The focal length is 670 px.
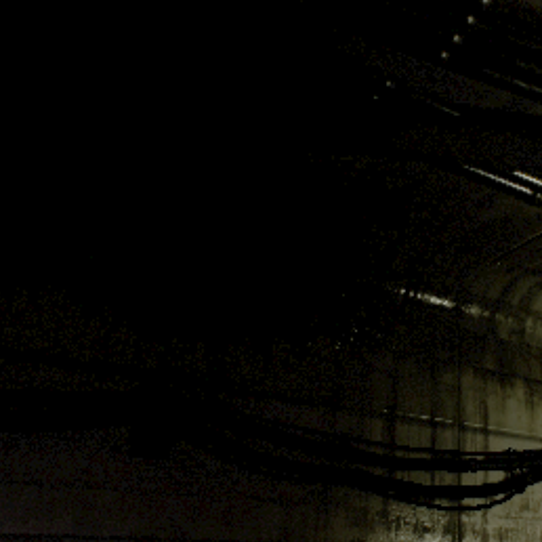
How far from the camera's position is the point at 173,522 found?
12.3ft

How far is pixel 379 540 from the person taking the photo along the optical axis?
4085 millimetres

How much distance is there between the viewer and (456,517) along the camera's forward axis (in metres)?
4.32

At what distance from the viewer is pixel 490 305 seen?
16.2ft

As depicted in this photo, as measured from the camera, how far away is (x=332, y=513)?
4.05 meters

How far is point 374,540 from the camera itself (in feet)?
13.4

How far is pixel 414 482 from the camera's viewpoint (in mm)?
4305

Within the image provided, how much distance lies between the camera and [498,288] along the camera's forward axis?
4.91 meters
